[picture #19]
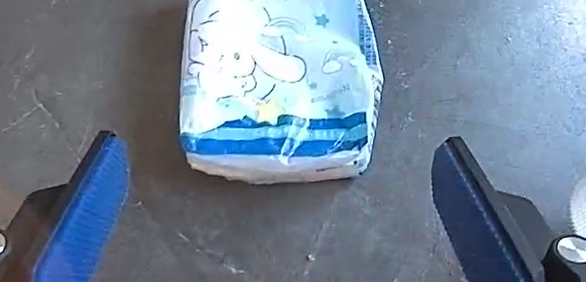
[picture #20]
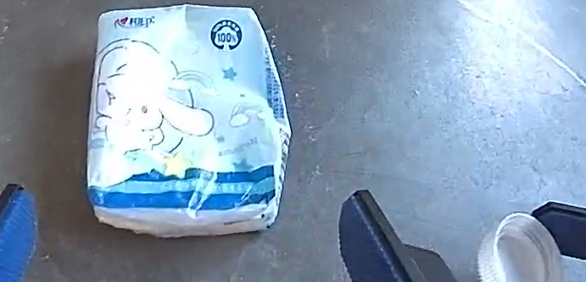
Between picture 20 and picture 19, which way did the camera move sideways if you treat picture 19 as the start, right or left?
Right
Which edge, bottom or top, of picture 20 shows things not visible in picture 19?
Top
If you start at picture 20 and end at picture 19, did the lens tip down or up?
Down
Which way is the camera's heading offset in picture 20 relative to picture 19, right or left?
Right
